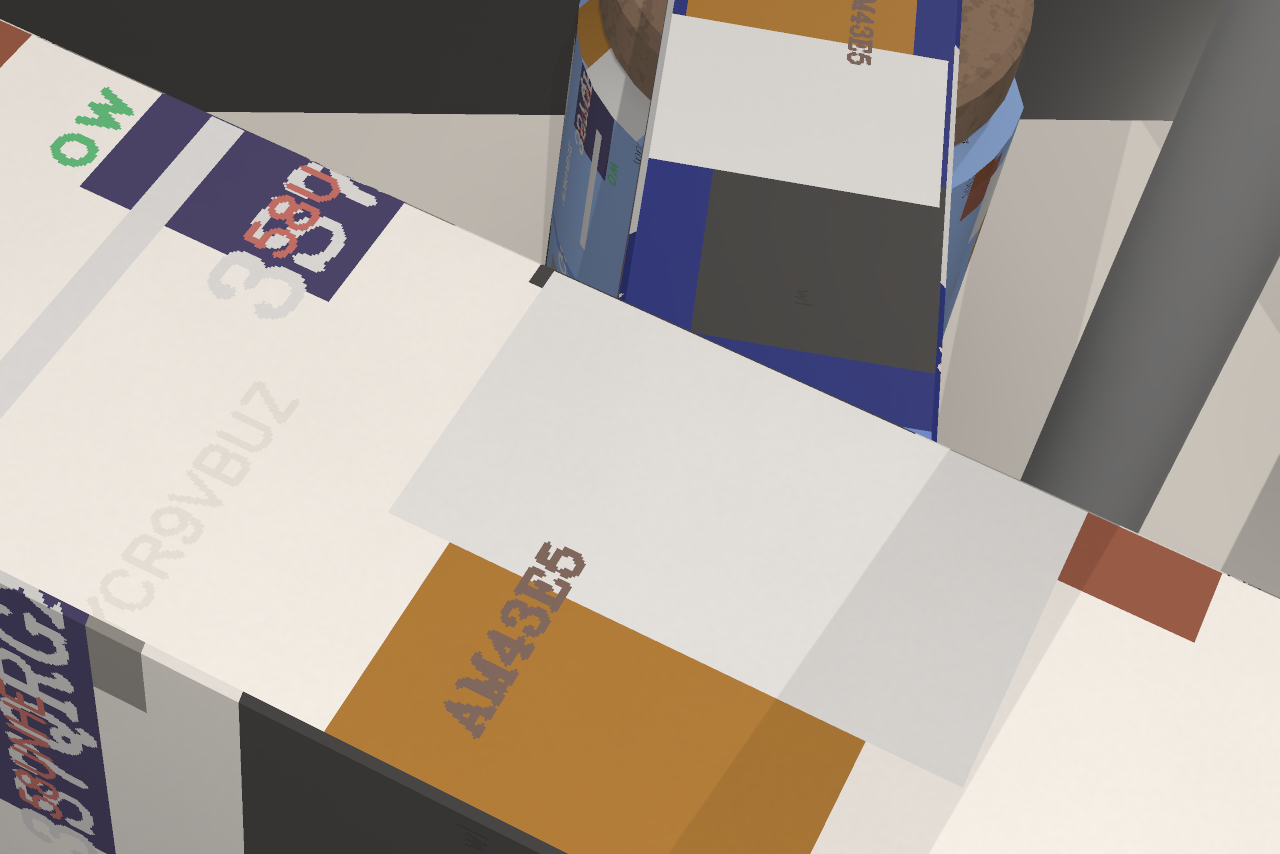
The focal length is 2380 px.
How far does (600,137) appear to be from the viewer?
1.392ft

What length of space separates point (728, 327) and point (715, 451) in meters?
0.044

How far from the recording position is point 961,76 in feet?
1.325

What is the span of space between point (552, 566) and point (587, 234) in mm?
224

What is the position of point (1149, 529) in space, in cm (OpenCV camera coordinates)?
(10.4, 2.1, 48.8)

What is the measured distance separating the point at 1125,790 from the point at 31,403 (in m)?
0.110

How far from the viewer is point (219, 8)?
1.790ft

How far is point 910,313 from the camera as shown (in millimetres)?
283

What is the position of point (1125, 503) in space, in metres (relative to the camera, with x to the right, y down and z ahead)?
(0.063, 0.010, 0.307)

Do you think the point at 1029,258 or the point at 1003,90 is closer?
the point at 1003,90

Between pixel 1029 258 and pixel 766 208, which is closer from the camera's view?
pixel 766 208

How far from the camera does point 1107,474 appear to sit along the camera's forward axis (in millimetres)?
302

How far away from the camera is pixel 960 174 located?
41.6cm

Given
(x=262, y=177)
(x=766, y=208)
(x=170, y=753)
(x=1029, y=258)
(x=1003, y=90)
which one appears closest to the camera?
(x=170, y=753)

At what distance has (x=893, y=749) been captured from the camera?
21.9 cm

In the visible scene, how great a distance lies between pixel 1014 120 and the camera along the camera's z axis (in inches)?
16.80

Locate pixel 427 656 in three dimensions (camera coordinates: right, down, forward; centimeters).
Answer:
(-2.0, 2.1, 21.9)

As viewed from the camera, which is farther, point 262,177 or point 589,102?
point 589,102

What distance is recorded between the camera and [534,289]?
24.6 centimetres

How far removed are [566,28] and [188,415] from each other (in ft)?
1.105

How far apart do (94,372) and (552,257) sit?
242 millimetres

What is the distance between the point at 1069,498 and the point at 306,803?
12.5cm

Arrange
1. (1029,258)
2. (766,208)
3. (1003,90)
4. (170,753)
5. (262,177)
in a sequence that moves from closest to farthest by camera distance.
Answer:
(170,753), (262,177), (766,208), (1003,90), (1029,258)
